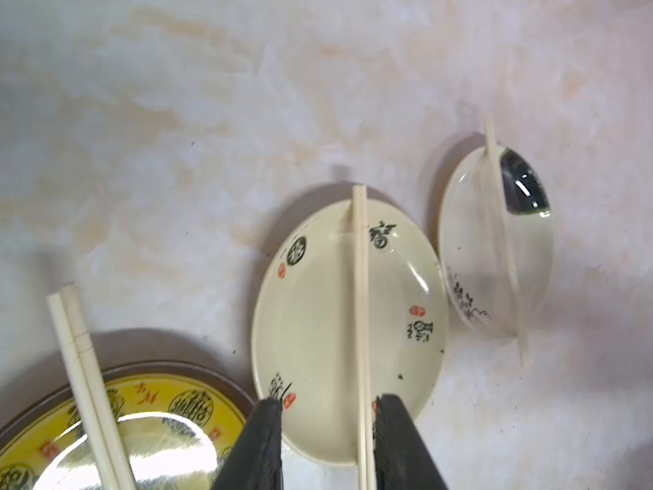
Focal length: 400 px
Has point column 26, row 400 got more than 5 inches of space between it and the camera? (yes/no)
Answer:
yes
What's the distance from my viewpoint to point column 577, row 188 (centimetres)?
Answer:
43.3 centimetres
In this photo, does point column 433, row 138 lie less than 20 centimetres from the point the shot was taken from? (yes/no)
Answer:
no
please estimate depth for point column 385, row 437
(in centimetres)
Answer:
8.7 centimetres
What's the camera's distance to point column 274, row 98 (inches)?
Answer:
9.5 inches
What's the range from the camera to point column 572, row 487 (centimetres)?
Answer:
42.2 centimetres
